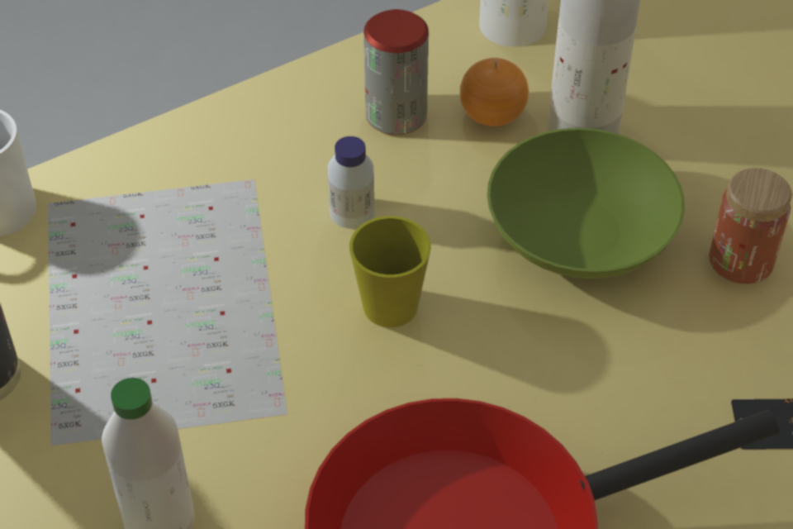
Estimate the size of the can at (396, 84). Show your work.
Physical size ≈ 13.2 cm
Edges: (396, 9), (396, 134)
Size in the image = 134 - 9 = 125 px
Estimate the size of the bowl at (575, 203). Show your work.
Physical size ≈ 19.0 cm
Edges: (488, 203), (684, 203)
Size in the image = 684 - 488 = 196 px
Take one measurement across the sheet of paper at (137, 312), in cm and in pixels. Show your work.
Physical size ≈ 21.0 cm
Edges: (49, 324), (270, 295)
Size in the image = sqrt((270 - 49)^2 + (324 - 295)^2) = 223 px
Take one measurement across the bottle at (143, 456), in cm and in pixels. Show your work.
Physical size ≈ 5.8 cm
Edges: (107, 463), (181, 449)
Size in the image = sqrt((181 - 107)^2 + (463 - 449)^2) = 75 px
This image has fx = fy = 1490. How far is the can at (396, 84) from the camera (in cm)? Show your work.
Depth = focal length * physical size / size in the image = 1490 * 13.2 / 125 = 157.3 cm
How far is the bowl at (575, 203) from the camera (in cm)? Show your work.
Depth = focal length * physical size / size in the image = 1490 * 19.0 / 196 = 144.4 cm
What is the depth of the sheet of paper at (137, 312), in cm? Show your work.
Depth = focal length * physical size / size in the image = 1490 * 21.0 / 223 = 140.3 cm
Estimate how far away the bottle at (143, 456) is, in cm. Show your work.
Depth = focal length * physical size / size in the image = 1490 * 5.8 / 75 = 115.2 cm
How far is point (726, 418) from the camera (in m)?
1.333
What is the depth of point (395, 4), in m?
2.861
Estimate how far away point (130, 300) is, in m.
1.422
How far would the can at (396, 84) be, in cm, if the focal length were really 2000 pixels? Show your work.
Depth = focal length * physical size / size in the image = 2000 * 13.2 / 125 = 211.2 cm
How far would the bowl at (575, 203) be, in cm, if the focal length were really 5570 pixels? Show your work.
Depth = focal length * physical size / size in the image = 5570 * 19.0 / 196 = 539.9 cm
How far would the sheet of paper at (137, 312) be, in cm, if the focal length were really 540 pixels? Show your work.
Depth = focal length * physical size / size in the image = 540 * 21.0 / 223 = 50.9 cm
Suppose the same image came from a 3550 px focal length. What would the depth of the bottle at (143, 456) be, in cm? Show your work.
Depth = focal length * physical size / size in the image = 3550 * 5.8 / 75 = 274.5 cm
